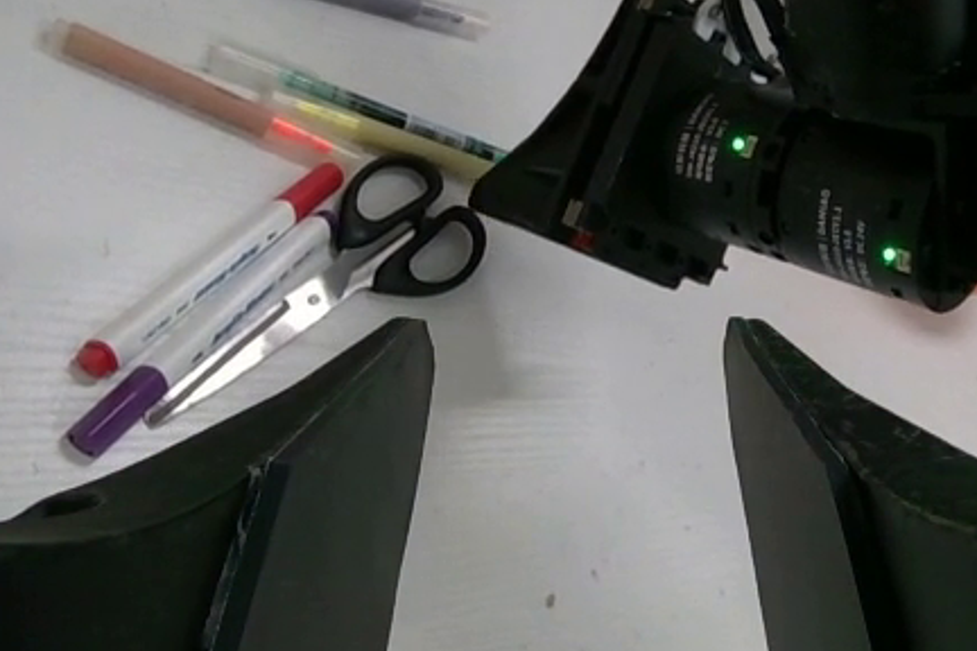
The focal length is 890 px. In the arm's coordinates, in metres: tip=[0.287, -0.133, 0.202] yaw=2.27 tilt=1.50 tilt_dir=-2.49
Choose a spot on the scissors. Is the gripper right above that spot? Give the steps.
Scissors: pixel (383, 249)
Going straight down, the gripper lands at: (228, 569)
Error right in the image ~ 0.031 m
Error up in the image ~ 0.130 m
Image right, in the arm's axes = (cos(yaw), sin(yaw)) = (cos(2.27), sin(2.27)) = (-0.644, 0.765)
Image up, in the arm's axes = (-sin(yaw), cos(yaw)) = (-0.765, -0.644)
Move = error right * image right + error up * image up = 0.031 * (-0.644, 0.765) + 0.130 * (-0.765, -0.644) = (-0.119, -0.060) m
Target = tip + move = (0.287, -0.133) + (-0.119, -0.060) = (0.168, -0.193) m
Length of the move = sqrt((-0.119)**2 + (-0.060)**2) = 0.133 m
Lined up (within 0.02 m)? 0.133 >= 0.02, so no
